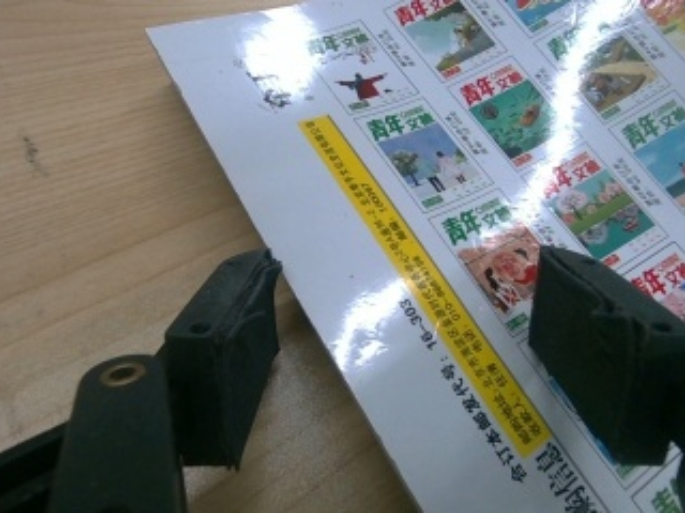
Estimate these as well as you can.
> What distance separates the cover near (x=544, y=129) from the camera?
I'd estimate 13.9 cm.
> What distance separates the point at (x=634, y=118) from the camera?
I'd estimate 14.9 cm.
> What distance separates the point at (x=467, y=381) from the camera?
I'd estimate 9.1 cm.
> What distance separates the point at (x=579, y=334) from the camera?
I'd estimate 8.0 cm.
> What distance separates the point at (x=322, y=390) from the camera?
I'd estimate 11.0 cm.
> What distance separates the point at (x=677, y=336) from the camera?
I'd estimate 6.3 cm.
